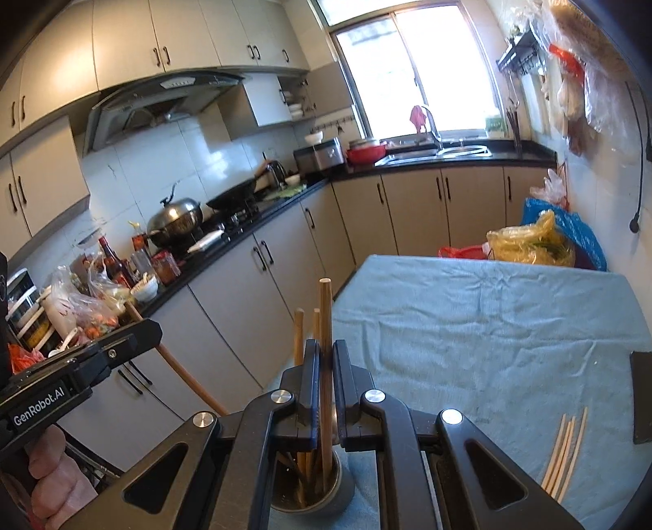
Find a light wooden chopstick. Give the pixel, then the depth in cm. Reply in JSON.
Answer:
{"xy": [326, 347], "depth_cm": 11.4}

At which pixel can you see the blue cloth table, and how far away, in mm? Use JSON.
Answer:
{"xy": [489, 325], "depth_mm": 337}

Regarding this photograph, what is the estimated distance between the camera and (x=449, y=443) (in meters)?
0.052

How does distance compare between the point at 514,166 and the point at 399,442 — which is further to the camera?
the point at 514,166

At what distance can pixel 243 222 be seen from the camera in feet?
3.810

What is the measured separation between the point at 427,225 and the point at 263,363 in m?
1.236

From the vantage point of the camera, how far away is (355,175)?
1.465m

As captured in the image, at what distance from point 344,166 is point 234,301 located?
1.219 meters

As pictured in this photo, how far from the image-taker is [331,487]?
15.5cm

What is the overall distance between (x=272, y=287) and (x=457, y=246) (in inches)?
44.48

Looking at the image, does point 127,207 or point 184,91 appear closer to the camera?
point 184,91

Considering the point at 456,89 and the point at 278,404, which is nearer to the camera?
the point at 278,404

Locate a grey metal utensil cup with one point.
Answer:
[312,485]

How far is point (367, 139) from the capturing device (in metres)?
1.579

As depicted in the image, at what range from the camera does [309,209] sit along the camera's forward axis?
4.653 ft

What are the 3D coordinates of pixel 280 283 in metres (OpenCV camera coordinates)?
(-0.208, 0.009, 1.271)

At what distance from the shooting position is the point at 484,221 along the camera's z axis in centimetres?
118.9

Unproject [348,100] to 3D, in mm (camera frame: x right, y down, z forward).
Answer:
(219, -1454, 1616)

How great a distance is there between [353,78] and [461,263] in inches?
76.88

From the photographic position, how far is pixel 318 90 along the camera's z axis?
1643 millimetres
